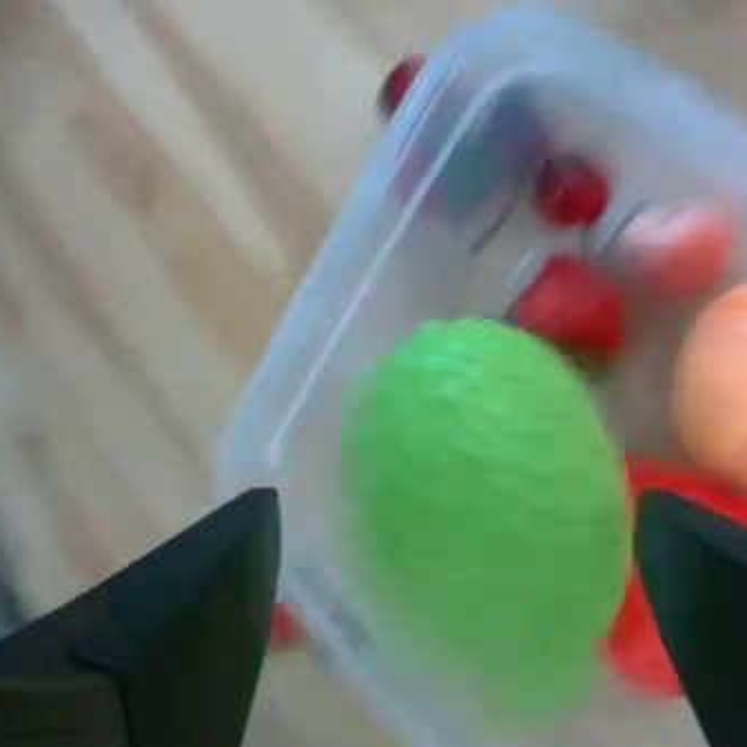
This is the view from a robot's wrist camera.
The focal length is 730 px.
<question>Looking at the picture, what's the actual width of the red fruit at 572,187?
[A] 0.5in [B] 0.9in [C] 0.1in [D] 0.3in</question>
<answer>[B]</answer>
